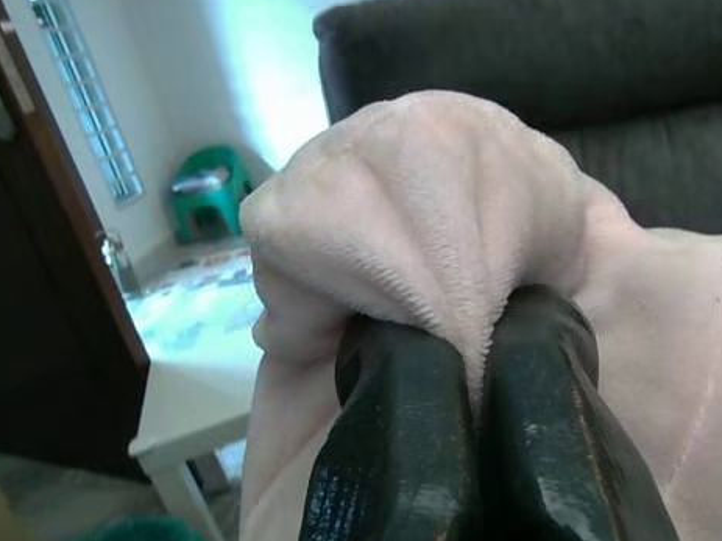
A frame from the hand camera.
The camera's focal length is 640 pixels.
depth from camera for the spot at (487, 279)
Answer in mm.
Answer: 80
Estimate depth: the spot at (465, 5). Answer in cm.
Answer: 78.6
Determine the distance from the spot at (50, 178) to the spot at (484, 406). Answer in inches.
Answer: 49.5
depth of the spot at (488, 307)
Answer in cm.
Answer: 7.9
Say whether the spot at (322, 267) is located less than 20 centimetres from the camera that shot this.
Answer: Yes
